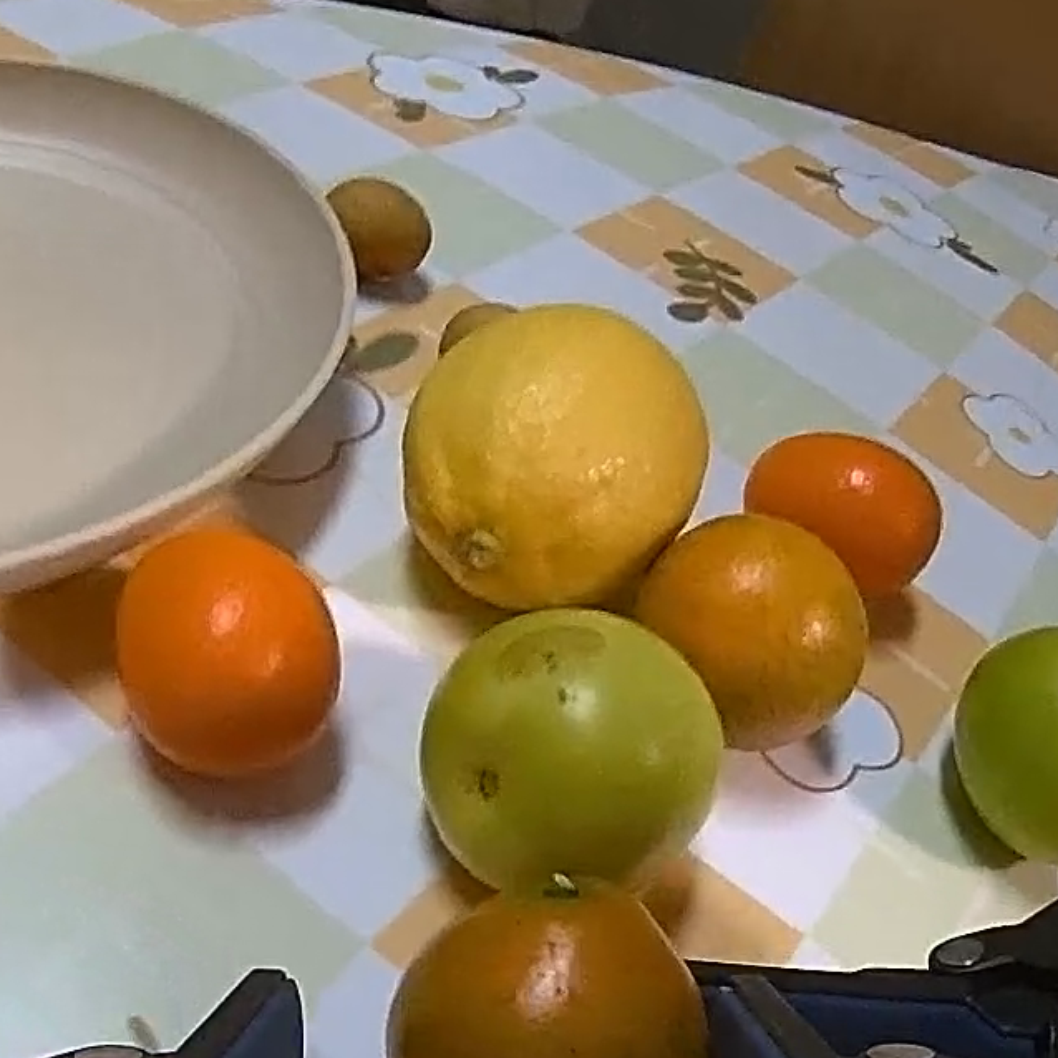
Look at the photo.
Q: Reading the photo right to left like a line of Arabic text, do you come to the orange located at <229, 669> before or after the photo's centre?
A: after
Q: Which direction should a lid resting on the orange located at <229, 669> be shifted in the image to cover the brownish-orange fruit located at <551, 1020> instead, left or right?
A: right
